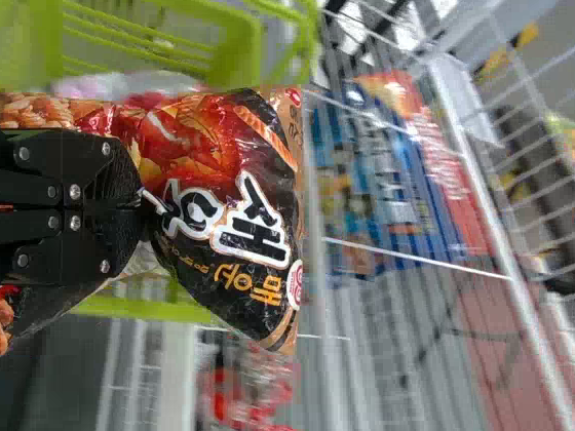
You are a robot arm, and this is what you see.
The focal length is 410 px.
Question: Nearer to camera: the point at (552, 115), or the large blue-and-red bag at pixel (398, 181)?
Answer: The large blue-and-red bag at pixel (398, 181).

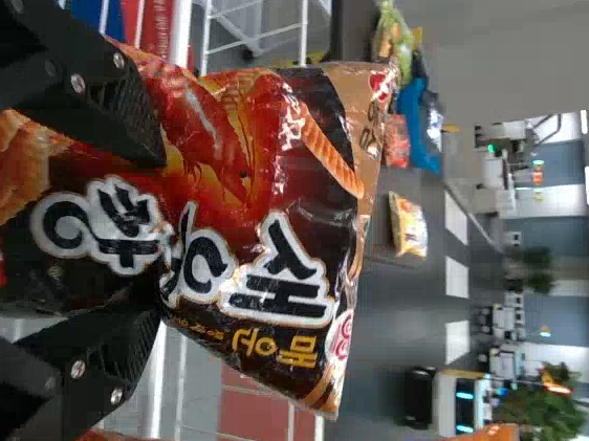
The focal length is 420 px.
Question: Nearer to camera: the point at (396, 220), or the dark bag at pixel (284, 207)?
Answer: The dark bag at pixel (284, 207).

